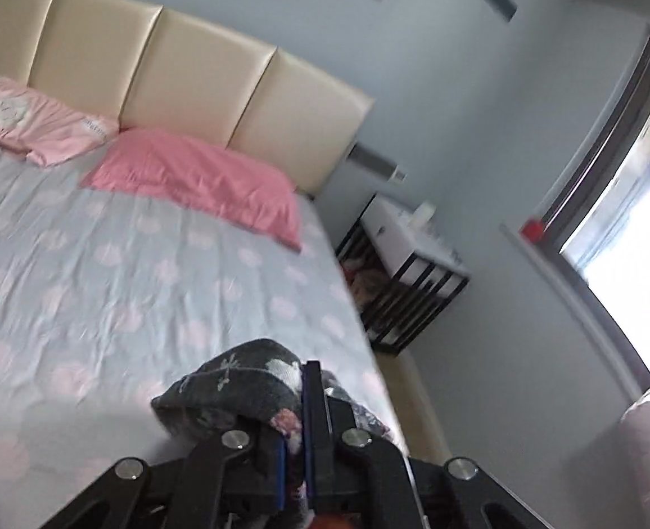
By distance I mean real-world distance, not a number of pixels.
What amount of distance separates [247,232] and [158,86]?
2.209 feet

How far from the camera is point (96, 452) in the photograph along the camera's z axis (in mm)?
362

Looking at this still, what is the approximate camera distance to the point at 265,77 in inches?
45.06

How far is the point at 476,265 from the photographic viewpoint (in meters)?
1.50

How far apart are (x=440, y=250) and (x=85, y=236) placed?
1357mm

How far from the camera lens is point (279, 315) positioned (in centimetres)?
81.9

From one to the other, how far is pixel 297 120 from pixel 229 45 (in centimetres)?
40.2

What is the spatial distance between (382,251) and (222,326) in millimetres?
942

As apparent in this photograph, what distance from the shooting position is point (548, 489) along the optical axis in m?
0.88

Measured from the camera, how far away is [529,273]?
1.26m

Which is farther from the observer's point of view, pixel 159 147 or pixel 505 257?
pixel 505 257

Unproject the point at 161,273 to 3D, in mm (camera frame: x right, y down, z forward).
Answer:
(-363, 18, 710)

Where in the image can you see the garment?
(244, 377)

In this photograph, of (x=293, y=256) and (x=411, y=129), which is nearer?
(x=293, y=256)

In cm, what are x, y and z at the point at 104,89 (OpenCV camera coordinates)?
(-80.0, -66.8, 97.6)

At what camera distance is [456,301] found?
5.073 ft

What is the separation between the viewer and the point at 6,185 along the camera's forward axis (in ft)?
1.96
